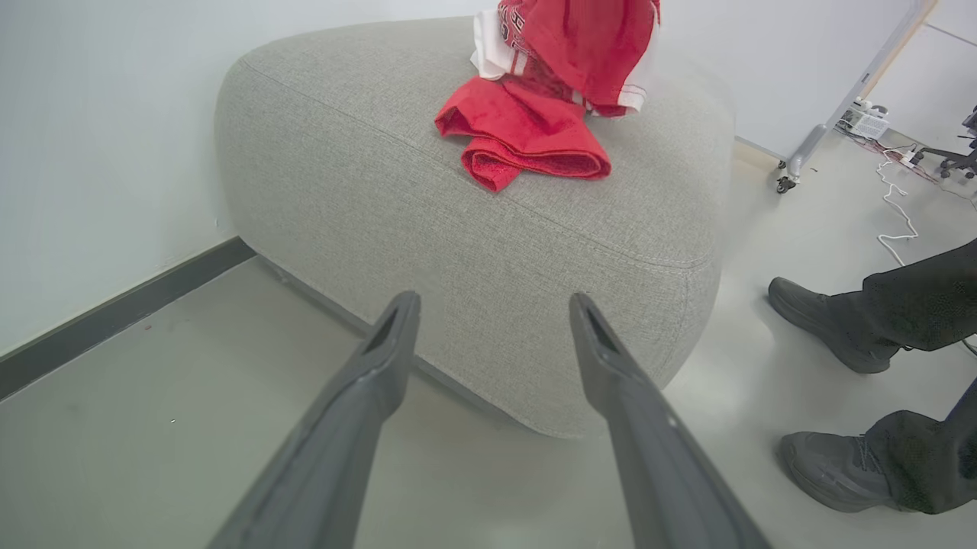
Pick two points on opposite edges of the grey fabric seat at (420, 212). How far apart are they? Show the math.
Physical size ≈ 51.9 cm
Edges: (224, 181), (718, 259)
Size in the image = √((718 - 224)² + (259 - 181)²) = 500 px
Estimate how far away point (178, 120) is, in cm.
41.3
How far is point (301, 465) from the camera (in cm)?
6.4
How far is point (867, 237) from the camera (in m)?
1.288
